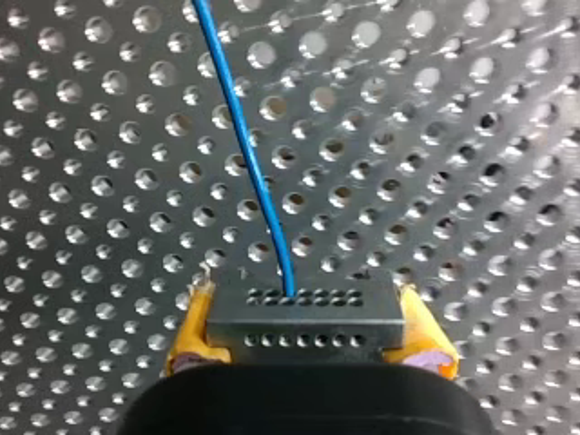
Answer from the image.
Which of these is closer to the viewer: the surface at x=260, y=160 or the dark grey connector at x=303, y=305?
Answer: Going with the dark grey connector at x=303, y=305.
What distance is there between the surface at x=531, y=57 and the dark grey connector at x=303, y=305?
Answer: That's roughly 14.2 centimeters.
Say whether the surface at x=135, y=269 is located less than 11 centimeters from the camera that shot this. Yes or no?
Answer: no
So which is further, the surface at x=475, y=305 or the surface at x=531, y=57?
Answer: Probably the surface at x=475, y=305.
